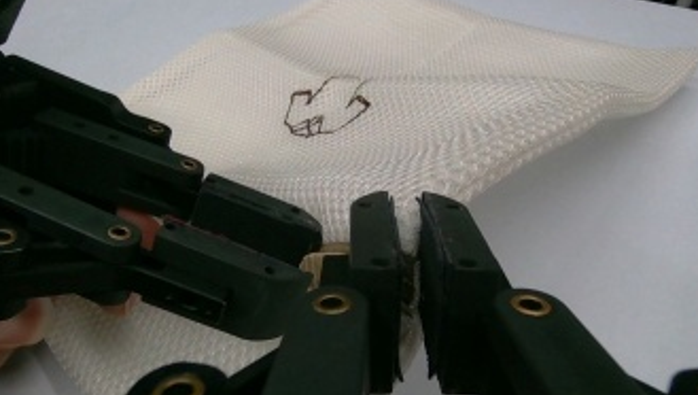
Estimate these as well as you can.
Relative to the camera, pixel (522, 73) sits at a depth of 312 millimeters.
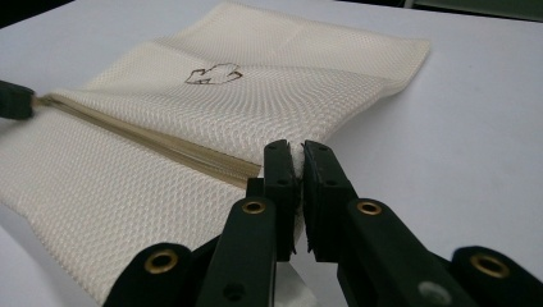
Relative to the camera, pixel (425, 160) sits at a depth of 206 millimeters.
